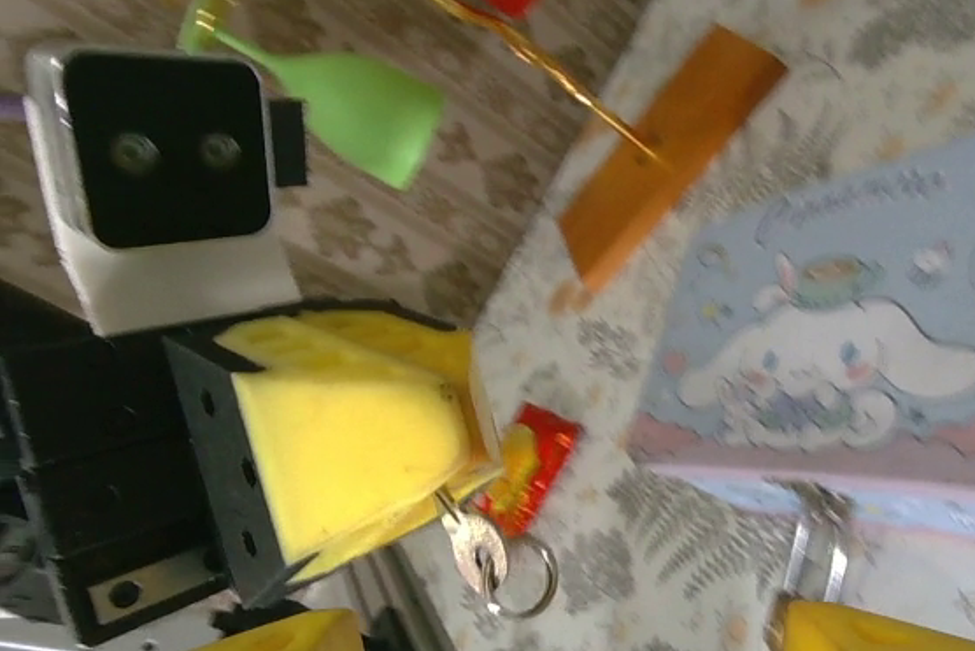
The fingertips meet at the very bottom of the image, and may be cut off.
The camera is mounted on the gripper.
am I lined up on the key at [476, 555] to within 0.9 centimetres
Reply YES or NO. NO.
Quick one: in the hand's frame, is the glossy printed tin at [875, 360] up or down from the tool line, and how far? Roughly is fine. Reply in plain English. The TCP, moving up or down in the gripper frame to center on the glossy printed tin at [875, 360], needs to go 2 centimetres down.
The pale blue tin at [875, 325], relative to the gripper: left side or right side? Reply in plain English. To grasp the pale blue tin at [875, 325], the jaws have to slide right.
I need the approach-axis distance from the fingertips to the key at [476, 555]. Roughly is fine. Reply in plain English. The forward distance from the fingertips along the approach axis to the key at [476, 555] is 3 centimetres.
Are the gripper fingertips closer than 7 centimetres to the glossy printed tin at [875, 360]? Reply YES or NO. NO.
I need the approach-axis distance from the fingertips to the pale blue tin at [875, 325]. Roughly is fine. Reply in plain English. The remaining forward travel before the fingers are even with the pale blue tin at [875, 325] is 15 centimetres.
